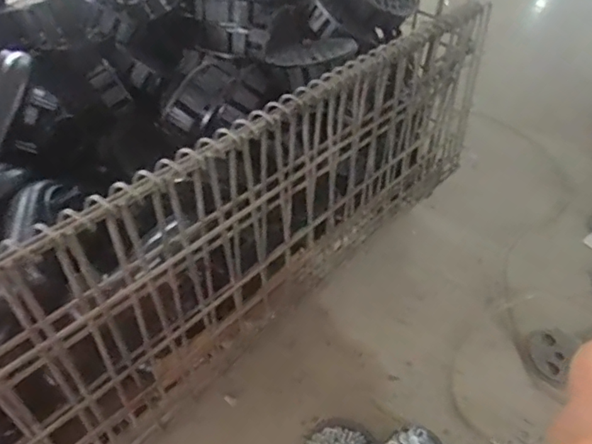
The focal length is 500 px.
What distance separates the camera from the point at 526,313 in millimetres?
1009

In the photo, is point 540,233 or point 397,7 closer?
point 397,7

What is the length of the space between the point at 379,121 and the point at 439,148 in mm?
277

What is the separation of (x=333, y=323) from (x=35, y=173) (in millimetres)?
565

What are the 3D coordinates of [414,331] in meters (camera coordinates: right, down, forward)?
(0.235, 0.216, 0.983)

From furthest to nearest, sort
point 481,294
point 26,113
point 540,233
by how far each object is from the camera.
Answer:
1. point 540,233
2. point 481,294
3. point 26,113

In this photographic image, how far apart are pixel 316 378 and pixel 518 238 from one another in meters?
0.588

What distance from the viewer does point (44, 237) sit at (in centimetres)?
42.0

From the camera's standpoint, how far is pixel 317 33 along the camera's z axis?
814 mm

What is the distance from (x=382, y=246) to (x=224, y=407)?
484 mm

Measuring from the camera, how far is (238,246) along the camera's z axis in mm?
668

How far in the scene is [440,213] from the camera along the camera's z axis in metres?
1.224

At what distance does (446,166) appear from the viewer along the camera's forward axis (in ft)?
3.336

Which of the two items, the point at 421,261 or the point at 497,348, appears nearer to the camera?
the point at 497,348

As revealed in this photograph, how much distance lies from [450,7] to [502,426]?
2.468 feet

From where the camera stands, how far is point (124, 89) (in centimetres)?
81.4

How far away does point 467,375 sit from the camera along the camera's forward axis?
3.044 ft

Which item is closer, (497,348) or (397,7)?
(397,7)

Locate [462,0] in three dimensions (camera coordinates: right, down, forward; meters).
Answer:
(0.299, -0.397, 0.885)

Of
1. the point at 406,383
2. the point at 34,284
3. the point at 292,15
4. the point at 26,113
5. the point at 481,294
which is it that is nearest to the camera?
the point at 34,284

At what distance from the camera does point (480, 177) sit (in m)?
1.419

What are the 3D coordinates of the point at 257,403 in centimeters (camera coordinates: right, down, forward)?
(-6.7, 31.9, 88.9)

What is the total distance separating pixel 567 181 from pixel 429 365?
712 mm
